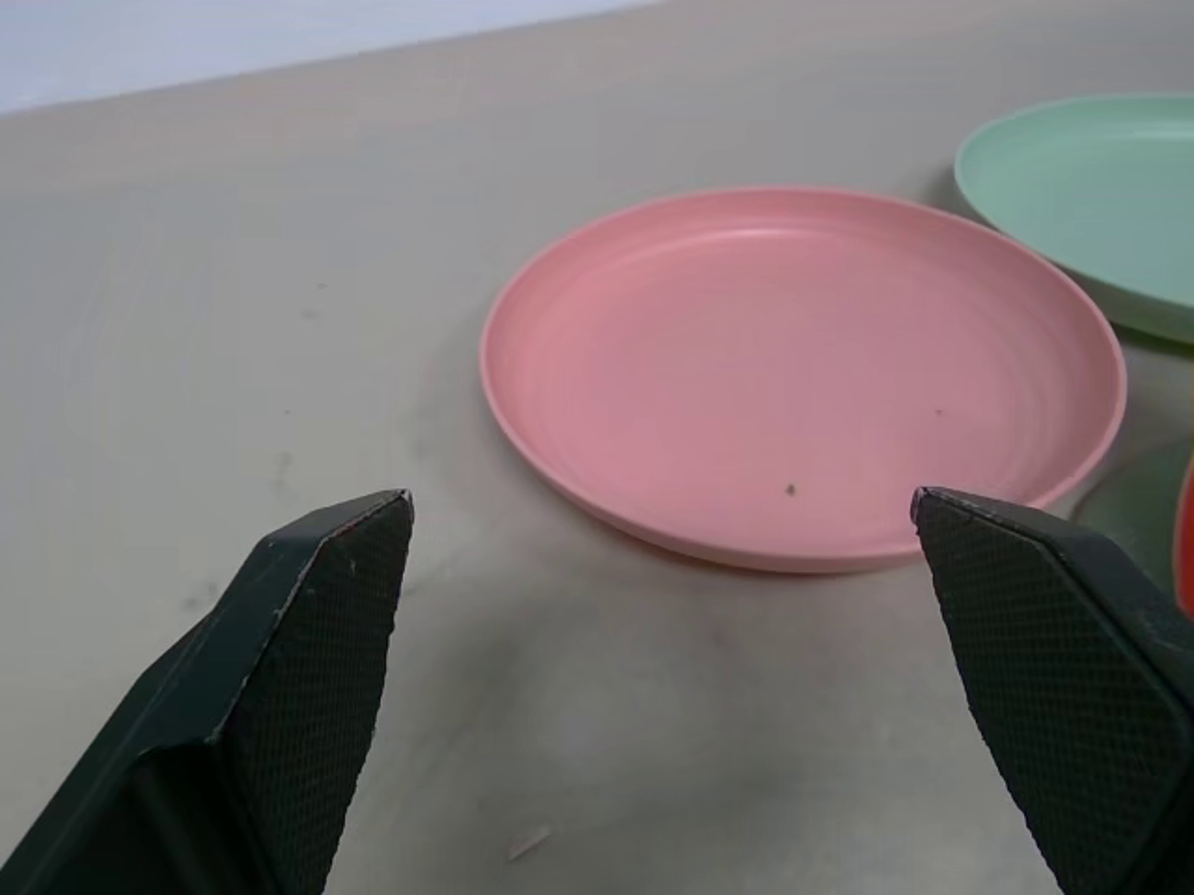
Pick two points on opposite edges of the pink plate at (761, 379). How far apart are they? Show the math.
True size ≈ 18.2 cm
Edge pixels: (482, 379), (1125, 379)
Apparent size = 1125 - 482 = 643 px
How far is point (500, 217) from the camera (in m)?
0.344
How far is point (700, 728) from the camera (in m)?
0.161
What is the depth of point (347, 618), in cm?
8.0
